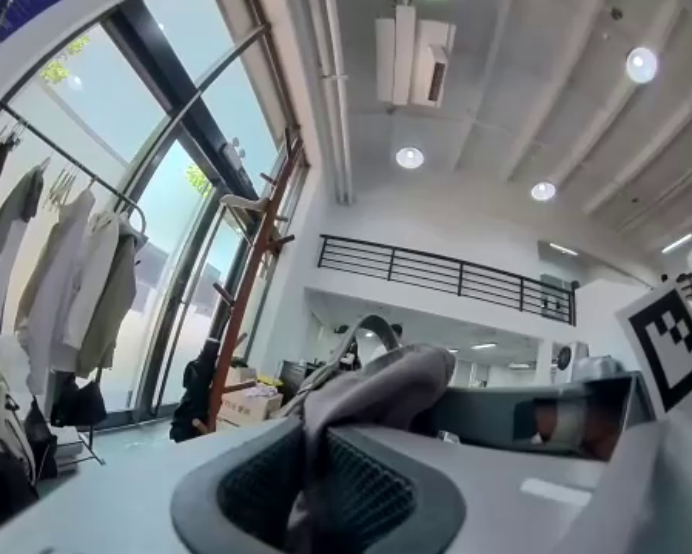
3D distance between the point at (353, 167) and the coat rack at (248, 277): 5.7 m.
front-most of the point at (401, 192), the point at (190, 145): The point at (190, 145).
camera depth of the point at (247, 141): 2.4 m.
